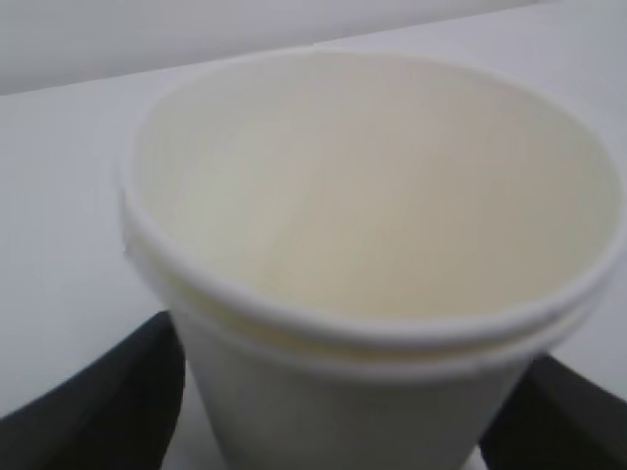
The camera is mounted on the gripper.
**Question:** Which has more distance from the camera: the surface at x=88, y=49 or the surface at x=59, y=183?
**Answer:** surface at x=88, y=49

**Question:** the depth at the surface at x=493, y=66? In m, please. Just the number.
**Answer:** 0.353

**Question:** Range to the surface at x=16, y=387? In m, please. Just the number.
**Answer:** 0.130

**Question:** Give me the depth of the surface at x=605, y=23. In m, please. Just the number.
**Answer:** 0.464

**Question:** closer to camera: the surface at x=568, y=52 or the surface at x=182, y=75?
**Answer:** surface at x=182, y=75

